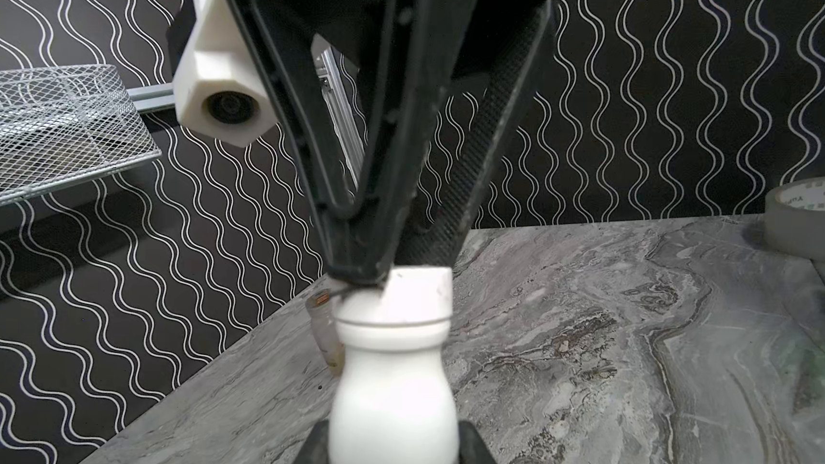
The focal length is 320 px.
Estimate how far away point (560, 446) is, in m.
0.250
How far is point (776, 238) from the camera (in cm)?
34.8
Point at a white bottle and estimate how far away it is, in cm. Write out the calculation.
Position in the image: (394, 413)
Opposite edges: (331, 411), (456, 411)
Apparent span = 456 − 331 = 125 px
Physical span ≈ 3.0 cm
Depth = focal length × physical span / apparent span = 320 × 3.0 / 125 = 7.7 cm
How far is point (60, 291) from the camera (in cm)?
45.1
